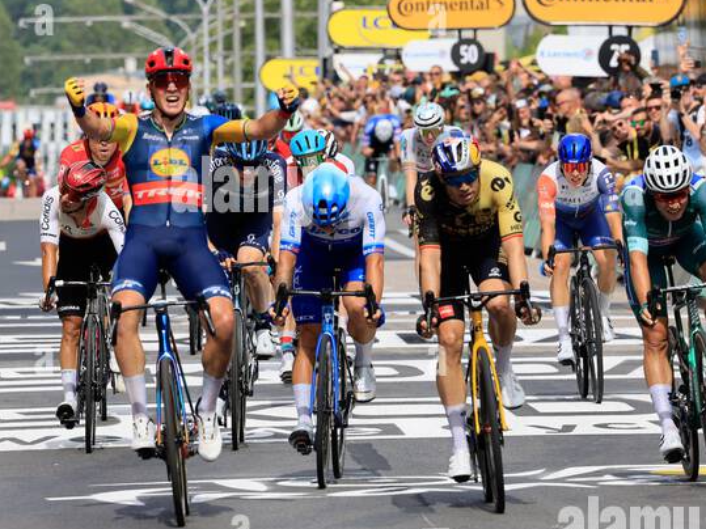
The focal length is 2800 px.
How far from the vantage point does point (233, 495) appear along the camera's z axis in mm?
14429

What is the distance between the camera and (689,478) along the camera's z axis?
14718mm

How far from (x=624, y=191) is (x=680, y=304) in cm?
72

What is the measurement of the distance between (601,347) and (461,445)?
4.69 metres

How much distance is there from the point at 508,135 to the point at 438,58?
48.7 ft

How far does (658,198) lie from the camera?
48.1 ft

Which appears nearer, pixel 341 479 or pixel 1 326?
pixel 341 479

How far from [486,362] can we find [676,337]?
53.5 inches

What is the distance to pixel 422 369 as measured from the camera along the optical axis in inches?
864

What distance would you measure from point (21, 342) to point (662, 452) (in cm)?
1164

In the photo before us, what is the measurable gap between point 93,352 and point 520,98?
25621 mm

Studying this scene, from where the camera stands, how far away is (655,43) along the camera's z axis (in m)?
49.0

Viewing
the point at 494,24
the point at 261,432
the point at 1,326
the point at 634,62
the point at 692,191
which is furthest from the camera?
the point at 494,24

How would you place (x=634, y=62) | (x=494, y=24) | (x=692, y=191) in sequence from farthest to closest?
(x=494, y=24)
(x=634, y=62)
(x=692, y=191)

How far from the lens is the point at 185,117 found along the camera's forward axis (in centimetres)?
1393

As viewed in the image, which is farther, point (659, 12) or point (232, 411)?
point (659, 12)

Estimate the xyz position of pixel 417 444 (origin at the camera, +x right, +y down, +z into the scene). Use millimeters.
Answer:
(383, 1076, 16751)

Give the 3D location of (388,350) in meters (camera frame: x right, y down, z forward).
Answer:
(0.30, 0.73, 23.78)

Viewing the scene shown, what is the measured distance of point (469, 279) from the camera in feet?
48.9

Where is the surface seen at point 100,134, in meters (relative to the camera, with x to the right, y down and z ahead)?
(-1.23, -0.64, 13.63)

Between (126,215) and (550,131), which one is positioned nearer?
(126,215)

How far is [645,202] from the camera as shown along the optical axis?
48.7ft

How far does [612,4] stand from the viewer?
121 ft
